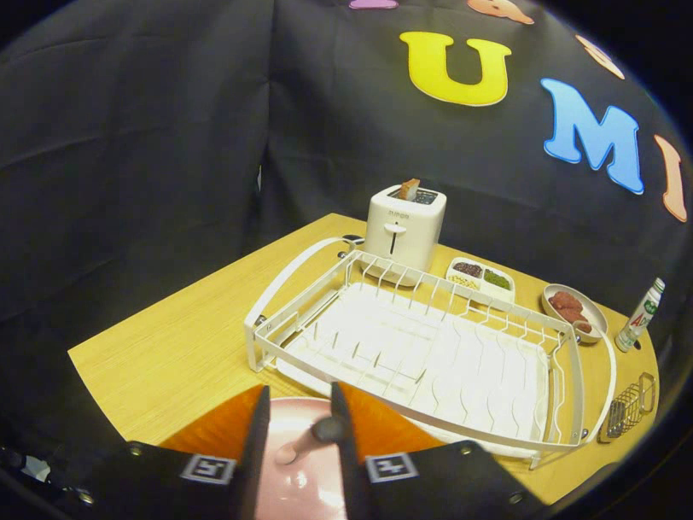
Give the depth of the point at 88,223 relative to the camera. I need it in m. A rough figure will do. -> Approximately 0.46 m
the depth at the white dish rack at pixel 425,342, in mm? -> Approximately 367 mm
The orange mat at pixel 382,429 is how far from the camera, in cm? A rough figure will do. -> Approximately 9 cm
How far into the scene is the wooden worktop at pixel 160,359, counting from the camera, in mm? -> Approximately 270 mm
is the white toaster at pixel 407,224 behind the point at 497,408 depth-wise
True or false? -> True
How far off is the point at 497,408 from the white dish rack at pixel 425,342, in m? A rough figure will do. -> Approximately 0.15 m
